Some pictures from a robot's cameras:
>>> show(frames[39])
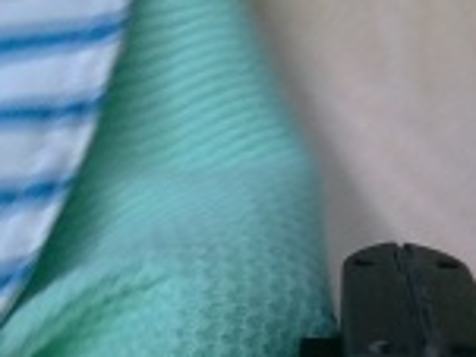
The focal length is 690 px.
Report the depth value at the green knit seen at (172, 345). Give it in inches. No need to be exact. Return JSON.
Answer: {"value_in": 3}
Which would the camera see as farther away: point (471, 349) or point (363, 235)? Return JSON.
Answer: {"value": "point (363, 235)"}
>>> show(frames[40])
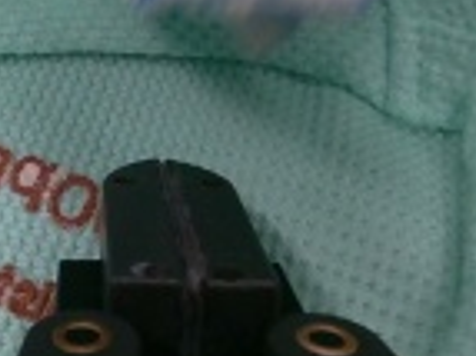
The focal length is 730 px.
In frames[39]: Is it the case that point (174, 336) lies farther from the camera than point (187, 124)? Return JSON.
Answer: {"value": false}
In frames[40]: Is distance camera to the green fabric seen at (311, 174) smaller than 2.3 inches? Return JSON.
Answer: {"value": false}
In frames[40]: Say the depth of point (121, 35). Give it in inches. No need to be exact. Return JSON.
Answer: {"value_in": 4}
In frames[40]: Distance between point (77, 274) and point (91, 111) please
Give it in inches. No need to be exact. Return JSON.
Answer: {"value_in": 1}
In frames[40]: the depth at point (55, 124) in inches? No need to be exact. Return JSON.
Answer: {"value_in": 4}
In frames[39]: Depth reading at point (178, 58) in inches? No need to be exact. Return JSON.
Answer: {"value_in": 5}
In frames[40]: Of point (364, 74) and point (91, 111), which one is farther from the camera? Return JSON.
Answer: {"value": "point (364, 74)"}
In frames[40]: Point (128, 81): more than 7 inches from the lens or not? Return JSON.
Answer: {"value": false}
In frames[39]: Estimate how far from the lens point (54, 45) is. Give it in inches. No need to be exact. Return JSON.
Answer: {"value_in": 5}
